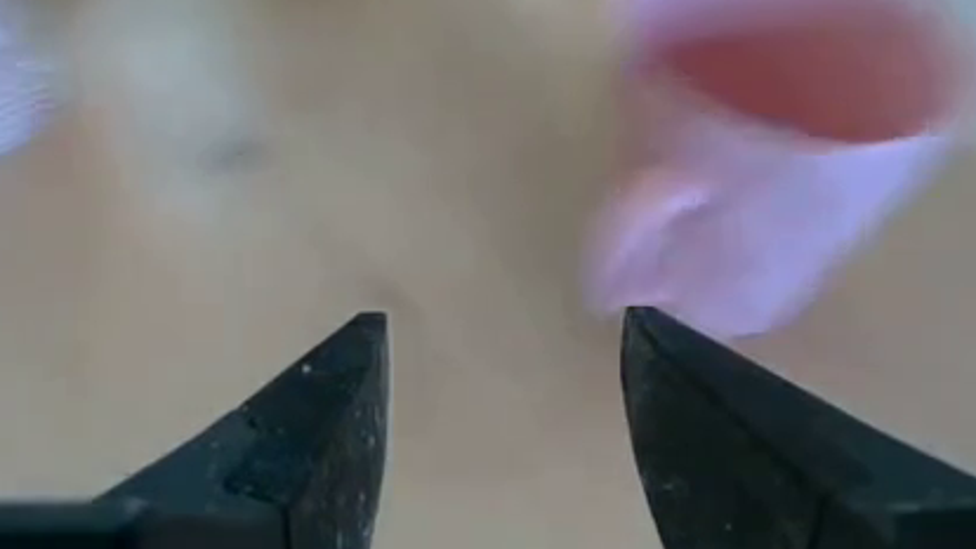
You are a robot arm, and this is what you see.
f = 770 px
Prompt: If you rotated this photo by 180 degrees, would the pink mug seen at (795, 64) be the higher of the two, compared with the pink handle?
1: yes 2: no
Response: 2: no

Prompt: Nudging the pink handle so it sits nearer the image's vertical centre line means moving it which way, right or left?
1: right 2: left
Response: 2: left

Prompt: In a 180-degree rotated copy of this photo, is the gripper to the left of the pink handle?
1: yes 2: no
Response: 2: no

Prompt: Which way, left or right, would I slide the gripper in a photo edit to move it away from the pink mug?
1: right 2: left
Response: 2: left

